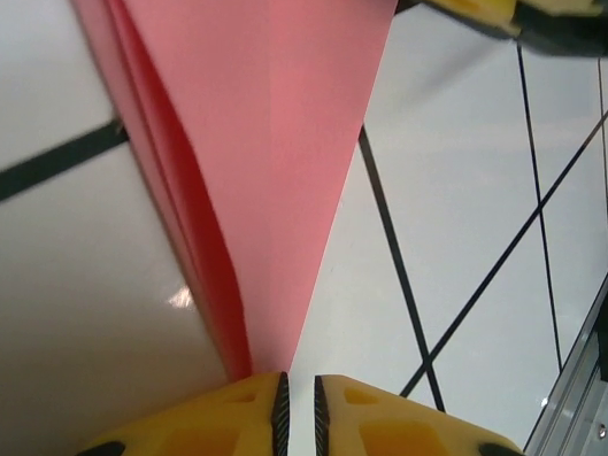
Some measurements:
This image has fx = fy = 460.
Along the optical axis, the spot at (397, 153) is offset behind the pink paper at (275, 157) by 3.0 cm.
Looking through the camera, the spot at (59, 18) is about 6.4 cm away.
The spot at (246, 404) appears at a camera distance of 7.5 cm.
